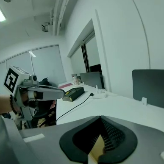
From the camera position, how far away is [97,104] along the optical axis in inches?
21.12

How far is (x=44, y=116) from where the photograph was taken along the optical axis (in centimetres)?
121.9

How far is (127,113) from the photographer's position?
303 mm

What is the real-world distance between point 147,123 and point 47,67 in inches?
118.79

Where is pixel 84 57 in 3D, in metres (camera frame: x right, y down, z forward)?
(0.037, -0.623, 1.592)

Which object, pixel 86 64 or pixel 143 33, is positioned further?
pixel 86 64

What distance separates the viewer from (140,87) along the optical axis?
1.008 ft

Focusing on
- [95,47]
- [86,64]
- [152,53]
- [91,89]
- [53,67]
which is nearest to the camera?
[152,53]

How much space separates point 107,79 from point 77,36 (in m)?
1.184

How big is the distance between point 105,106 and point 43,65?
2782mm

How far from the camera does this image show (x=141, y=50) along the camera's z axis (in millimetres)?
316

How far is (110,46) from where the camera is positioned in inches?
23.42

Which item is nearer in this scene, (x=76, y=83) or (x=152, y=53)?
(x=152, y=53)

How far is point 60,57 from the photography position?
2.679 metres

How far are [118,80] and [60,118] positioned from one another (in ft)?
2.185

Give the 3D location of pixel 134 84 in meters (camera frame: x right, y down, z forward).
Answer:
(0.364, 0.012, 0.345)

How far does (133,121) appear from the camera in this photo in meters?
0.232
